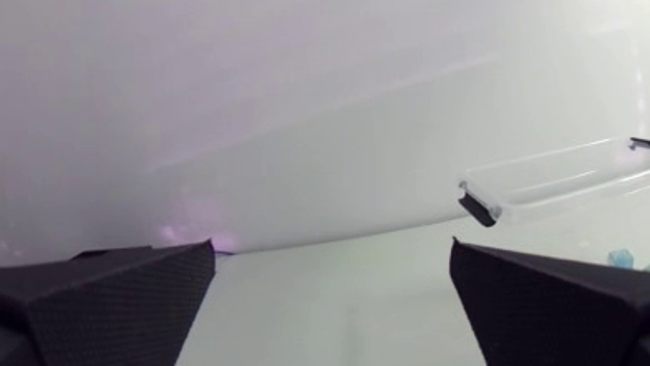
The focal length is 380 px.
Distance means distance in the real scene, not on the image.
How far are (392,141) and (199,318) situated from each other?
1.696 feet

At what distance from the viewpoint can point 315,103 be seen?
2.559 feet

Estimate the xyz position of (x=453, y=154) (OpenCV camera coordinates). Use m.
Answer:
(0.279, -0.059, 0.783)

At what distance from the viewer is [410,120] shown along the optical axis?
0.77 metres

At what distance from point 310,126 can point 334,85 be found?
0.10 metres

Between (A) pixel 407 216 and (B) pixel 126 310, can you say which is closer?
(B) pixel 126 310

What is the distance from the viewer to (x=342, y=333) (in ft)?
1.55

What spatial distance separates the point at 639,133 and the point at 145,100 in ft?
4.14

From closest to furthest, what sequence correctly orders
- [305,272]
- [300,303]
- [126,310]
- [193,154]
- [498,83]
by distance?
[126,310], [300,303], [305,272], [498,83], [193,154]

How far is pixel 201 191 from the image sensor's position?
839mm

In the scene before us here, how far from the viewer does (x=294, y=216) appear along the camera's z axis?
0.84m

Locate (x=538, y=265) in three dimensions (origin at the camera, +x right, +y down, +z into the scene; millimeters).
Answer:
(47, 19, 72)

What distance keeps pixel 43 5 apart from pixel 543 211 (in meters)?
1.21

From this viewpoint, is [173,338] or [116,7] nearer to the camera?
[173,338]

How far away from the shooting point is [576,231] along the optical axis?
1.876ft

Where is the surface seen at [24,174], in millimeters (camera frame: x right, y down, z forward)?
(-914, -4, 875)

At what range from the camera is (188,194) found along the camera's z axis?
2.764 ft

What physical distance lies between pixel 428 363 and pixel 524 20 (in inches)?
28.99

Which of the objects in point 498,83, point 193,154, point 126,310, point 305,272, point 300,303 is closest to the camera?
point 126,310

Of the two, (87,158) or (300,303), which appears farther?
(87,158)

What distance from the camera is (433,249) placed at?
26.35 inches

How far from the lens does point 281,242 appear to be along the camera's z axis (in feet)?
2.79

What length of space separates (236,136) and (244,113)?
5.5 centimetres
